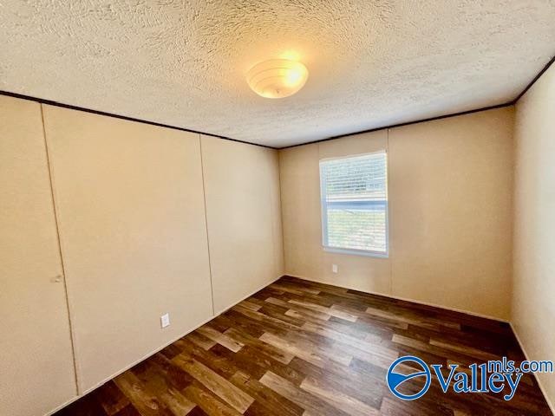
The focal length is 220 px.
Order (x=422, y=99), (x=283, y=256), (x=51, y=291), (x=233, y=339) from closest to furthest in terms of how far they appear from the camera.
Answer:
1. (x=51, y=291)
2. (x=422, y=99)
3. (x=233, y=339)
4. (x=283, y=256)

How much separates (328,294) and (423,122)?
2.51 meters

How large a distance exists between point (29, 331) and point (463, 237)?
389 centimetres

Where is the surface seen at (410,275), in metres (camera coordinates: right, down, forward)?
(1.68, 0.85, 2.82)

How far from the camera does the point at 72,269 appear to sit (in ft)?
5.58

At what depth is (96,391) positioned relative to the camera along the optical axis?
1.77 metres

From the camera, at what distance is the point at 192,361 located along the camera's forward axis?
6.70ft

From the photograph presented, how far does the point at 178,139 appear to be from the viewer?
2.41 m

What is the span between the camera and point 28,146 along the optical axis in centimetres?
152

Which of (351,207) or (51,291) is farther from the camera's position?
(351,207)

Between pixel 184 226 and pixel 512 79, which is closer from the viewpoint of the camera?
pixel 512 79

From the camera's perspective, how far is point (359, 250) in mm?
3193

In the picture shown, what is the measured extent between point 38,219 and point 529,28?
10.2 feet

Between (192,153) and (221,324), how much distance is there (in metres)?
2.01

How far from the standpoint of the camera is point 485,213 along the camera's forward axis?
2.34 m

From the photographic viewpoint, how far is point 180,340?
7.75ft

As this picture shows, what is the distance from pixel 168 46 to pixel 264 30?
18.9 inches

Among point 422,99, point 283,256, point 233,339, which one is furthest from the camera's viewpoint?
point 283,256

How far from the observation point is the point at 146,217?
7.06ft

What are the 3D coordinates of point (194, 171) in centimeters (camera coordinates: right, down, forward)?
(-95, -42, 257)

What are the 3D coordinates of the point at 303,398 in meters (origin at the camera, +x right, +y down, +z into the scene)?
(0.19, 1.38, 1.62)

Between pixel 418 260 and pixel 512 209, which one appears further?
pixel 418 260

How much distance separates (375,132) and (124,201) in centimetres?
295
